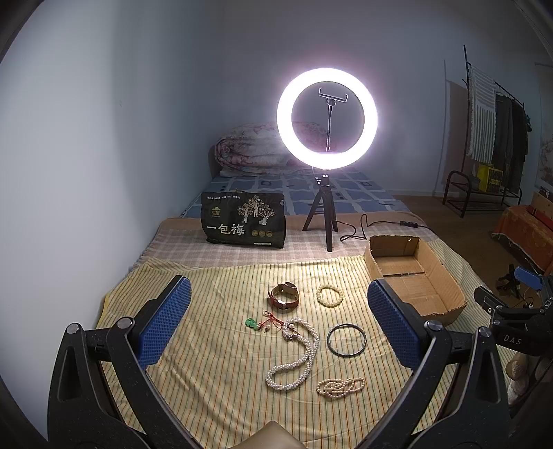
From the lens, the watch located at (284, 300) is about 411 mm away.
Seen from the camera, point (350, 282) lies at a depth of 444 mm.
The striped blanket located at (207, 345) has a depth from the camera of 306 mm.
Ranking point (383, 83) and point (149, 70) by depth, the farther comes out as point (383, 83).
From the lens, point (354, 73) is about 1389 mm away.
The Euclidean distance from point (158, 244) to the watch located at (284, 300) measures 423 mm.
